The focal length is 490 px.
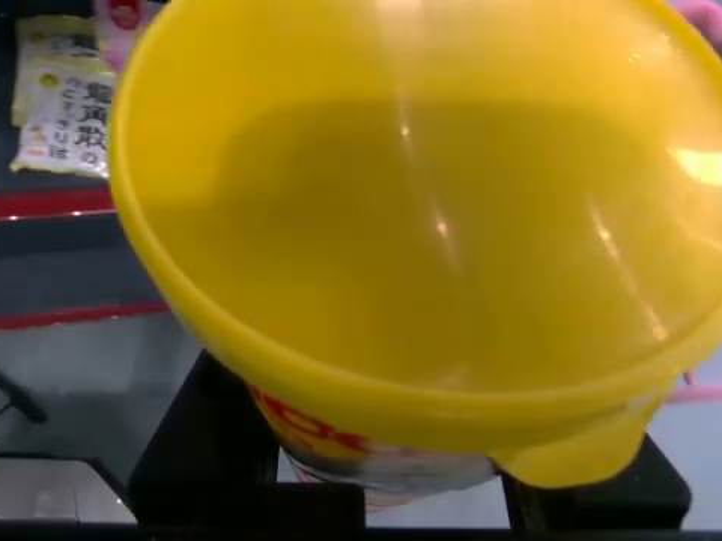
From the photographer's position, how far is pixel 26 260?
0.979 m

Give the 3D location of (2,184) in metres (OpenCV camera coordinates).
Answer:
(-0.485, -0.117, 0.644)

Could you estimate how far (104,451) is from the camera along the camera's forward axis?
1.009 metres

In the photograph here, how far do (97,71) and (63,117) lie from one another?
9.1cm

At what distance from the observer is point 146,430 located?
1.042 metres

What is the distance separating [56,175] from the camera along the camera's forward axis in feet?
2.182

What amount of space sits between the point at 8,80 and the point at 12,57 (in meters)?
0.041

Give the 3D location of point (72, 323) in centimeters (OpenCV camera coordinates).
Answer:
(-63.0, 11.7, 104.9)

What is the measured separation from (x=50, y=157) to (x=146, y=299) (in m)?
0.434

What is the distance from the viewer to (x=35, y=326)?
996 mm

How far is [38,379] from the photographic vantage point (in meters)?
1.007

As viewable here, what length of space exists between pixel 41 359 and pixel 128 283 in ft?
0.819

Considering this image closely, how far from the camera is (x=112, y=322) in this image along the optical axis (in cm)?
107.2

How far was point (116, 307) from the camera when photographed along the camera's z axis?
3.324ft

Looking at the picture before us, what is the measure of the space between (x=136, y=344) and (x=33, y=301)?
0.722 ft

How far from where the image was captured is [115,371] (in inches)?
41.40

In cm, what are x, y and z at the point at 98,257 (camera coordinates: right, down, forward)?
(-55.4, -2.7, 101.6)
